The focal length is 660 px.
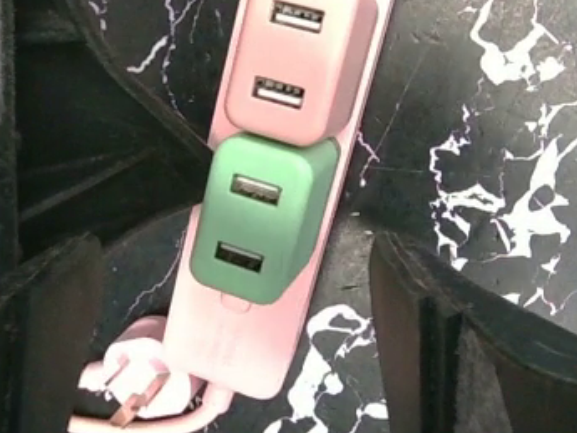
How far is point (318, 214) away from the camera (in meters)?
0.172

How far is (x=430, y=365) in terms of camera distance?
0.333ft

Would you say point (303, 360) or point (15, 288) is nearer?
point (15, 288)

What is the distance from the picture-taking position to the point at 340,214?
233 mm

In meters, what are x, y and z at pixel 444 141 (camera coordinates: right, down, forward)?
(0.051, -0.025, 0.218)

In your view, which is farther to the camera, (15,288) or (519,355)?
(15,288)

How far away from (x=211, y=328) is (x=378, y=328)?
3.66 inches

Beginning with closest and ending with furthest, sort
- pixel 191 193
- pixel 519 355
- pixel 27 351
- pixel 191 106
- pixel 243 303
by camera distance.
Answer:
pixel 519 355
pixel 27 351
pixel 191 193
pixel 243 303
pixel 191 106

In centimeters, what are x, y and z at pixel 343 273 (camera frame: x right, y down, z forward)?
(1.9, 2.0, 23.7)

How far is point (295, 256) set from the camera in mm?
164

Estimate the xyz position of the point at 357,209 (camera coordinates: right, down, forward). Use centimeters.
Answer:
(2.4, -0.3, 23.1)

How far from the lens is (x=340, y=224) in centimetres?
23.3

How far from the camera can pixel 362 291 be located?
237 millimetres

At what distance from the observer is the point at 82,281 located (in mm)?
136

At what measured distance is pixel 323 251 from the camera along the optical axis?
9.24 inches

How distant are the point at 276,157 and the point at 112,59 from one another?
0.144ft

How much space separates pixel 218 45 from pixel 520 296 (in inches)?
5.29

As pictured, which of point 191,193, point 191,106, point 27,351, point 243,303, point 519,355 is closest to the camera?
point 519,355

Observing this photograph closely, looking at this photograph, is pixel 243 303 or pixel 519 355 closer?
pixel 519 355

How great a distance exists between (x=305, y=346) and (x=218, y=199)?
10.2cm

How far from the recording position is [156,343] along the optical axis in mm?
240

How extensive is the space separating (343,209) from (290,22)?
0.095m
